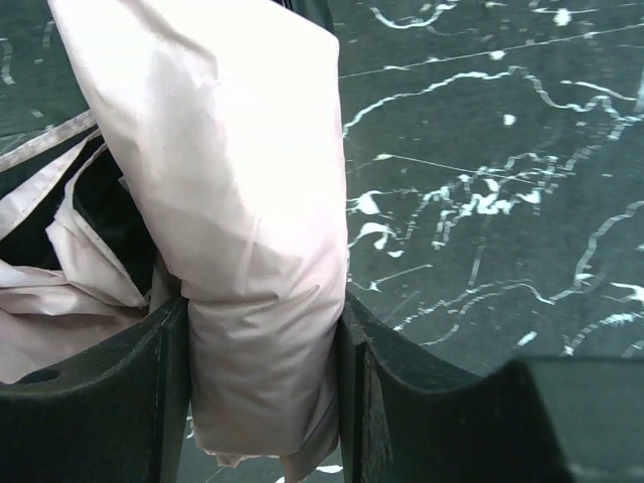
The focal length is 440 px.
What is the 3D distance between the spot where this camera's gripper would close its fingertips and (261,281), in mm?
48

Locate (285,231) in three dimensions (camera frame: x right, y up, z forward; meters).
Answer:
(-0.009, 0.002, 0.100)

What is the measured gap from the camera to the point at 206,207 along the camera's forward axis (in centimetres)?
9.5

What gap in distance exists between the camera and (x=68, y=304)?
0.108m

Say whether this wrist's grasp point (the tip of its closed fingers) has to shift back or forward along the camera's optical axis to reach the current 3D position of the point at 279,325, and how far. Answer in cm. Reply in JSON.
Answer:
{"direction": "back", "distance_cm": 4.2}

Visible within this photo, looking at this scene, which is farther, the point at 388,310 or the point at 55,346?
the point at 388,310

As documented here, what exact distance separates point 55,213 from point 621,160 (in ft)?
0.790

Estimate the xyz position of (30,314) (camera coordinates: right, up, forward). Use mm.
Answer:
(-78, -20, 111)

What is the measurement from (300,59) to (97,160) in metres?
0.062

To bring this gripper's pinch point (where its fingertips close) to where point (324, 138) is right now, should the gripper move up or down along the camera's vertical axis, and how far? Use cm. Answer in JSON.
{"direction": "up", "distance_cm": 4.4}

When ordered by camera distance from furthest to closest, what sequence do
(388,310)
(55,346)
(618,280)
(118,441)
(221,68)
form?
(618,280) → (388,310) → (55,346) → (221,68) → (118,441)

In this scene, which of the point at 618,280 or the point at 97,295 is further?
the point at 618,280

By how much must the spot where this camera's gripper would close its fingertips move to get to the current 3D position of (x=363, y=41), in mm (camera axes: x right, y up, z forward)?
(35, 93, 16)

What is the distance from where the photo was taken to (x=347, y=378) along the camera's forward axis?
10.5cm

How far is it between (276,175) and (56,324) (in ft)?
0.244

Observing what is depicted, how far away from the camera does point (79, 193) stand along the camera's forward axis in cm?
11.0

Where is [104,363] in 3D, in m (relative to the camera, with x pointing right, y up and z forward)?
(-0.041, -0.023, 0.079)

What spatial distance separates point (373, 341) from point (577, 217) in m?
0.165

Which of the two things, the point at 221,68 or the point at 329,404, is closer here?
the point at 221,68

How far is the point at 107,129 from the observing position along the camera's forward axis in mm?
93

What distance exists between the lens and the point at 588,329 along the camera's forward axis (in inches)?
9.00

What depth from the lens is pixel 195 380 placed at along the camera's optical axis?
11.7cm

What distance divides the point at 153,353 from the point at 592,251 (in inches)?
8.37

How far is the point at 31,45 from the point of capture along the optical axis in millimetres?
127

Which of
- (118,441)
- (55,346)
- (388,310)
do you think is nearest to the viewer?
(118,441)

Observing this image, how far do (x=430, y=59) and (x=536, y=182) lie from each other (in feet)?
0.246

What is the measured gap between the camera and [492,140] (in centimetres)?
19.1
